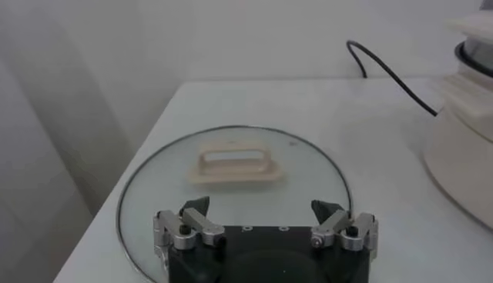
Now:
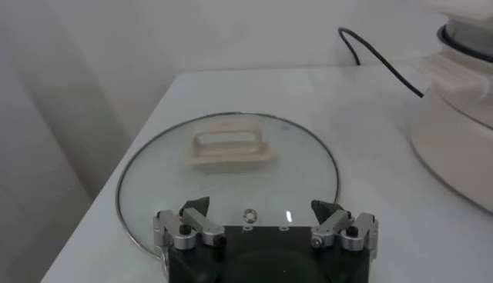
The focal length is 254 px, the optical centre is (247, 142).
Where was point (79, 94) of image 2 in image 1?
[82, 102]
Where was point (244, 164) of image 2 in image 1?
[251, 182]
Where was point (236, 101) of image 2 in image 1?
[241, 114]
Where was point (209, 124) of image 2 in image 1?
[217, 142]
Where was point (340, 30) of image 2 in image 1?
[349, 43]
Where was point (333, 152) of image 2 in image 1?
[343, 171]
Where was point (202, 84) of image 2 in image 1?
[207, 95]
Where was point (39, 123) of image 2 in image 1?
[40, 131]
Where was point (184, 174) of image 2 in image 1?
[189, 191]
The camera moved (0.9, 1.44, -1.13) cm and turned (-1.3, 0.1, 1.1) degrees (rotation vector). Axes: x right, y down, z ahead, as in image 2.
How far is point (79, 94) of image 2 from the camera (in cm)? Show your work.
In image 1: (82, 102)
Lens distortion: small
Without the rotation = (82, 102) rotated by (1.3, -0.1, -1.1) degrees = (80, 99)
Disparity in y = 99 − 94 = 5 px, too small to triangulate
Depth by eye ≈ 64.7 cm
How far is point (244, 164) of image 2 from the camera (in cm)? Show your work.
In image 1: (251, 182)
Lens distortion: small
Without the rotation = (251, 182) rotated by (1.3, -0.1, -1.1) degrees = (251, 176)
Disparity in y = 176 − 164 = 12 px
Pixels from centre = 176 − 142 = 34 px
Depth = (focal length × move down − pixels from centre × move ahead) / disparity = (254 × 1.44 − 34 × (-1.13)) / 12 = (365.76 − (-38.42)) / 12 = 404.18 / 12 = 33.7 cm
